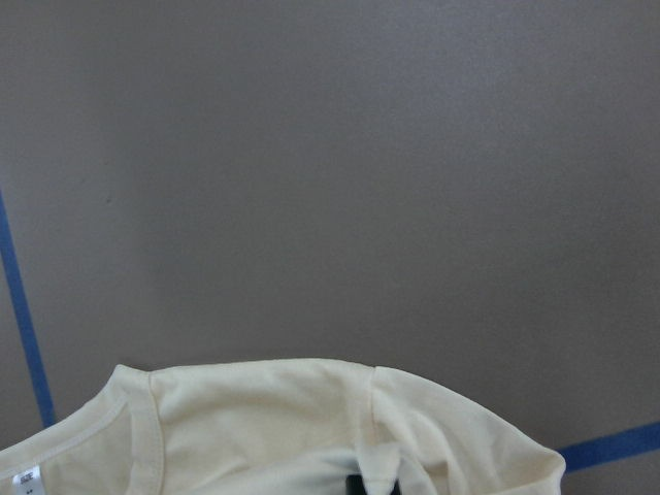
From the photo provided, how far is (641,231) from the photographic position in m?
0.19

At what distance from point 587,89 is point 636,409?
0.440 ft

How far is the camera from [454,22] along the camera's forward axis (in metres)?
0.22

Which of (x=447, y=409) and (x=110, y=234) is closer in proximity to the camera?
(x=447, y=409)

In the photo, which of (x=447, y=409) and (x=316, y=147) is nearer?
(x=447, y=409)

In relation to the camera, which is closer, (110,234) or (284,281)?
(284,281)

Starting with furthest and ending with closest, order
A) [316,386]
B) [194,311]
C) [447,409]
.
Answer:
1. [194,311]
2. [316,386]
3. [447,409]

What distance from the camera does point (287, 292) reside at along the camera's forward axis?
0.23 m

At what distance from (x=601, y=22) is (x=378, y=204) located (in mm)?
123

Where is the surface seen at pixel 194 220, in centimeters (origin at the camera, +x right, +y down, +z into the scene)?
(-7.2, -1.4, 25.0)

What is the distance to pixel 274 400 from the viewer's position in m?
0.23

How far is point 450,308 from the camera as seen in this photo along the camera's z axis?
21.1 centimetres

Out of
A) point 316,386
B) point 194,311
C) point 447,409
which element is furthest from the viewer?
point 194,311

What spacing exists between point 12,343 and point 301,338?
177 mm

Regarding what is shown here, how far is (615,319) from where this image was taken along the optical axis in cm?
19.4

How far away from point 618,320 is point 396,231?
3.86 inches

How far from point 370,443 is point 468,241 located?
99mm

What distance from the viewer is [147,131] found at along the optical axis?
262 millimetres

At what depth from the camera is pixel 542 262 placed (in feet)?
0.67

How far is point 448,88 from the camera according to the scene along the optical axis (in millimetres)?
220

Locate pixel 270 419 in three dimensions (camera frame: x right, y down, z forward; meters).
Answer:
(-0.029, 0.082, 0.226)

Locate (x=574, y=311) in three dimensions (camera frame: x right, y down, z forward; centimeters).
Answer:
(10.1, 2.7, 19.8)

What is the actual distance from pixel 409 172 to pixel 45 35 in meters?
0.24
